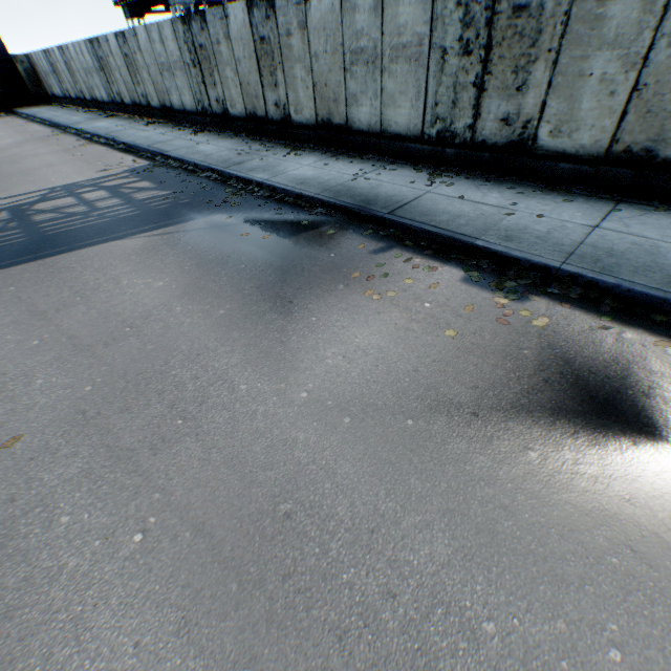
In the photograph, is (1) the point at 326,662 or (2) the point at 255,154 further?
(2) the point at 255,154

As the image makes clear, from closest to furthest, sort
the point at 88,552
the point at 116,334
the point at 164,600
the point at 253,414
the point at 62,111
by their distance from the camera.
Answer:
the point at 164,600 < the point at 88,552 < the point at 253,414 < the point at 116,334 < the point at 62,111

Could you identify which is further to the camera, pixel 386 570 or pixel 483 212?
pixel 483 212

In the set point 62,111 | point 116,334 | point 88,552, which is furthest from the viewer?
point 62,111

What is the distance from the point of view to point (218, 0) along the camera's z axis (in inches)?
1069

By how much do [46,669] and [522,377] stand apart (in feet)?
13.5

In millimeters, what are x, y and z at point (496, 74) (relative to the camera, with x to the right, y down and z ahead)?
(3000, -4857, 6254)

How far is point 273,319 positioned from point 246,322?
0.34 m

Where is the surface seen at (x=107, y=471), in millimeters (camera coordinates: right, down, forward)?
(-1978, 1178, 2910)

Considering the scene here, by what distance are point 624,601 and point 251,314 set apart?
4208 mm

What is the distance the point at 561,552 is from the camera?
2223mm

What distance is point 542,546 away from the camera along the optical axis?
2254 millimetres

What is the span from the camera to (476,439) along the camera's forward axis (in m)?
2.87

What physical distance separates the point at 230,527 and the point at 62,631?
110 cm

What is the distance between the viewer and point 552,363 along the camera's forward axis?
3.44 meters

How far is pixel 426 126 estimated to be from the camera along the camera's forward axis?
7.66 meters

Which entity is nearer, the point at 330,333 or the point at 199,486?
the point at 199,486

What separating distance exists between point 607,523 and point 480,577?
1000 millimetres

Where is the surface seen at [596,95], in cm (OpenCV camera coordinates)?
(425, -391, 547)

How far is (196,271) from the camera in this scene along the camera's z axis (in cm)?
545

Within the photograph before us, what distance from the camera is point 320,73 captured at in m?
8.91

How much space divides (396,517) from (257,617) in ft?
3.58

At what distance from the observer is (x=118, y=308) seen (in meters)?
4.80
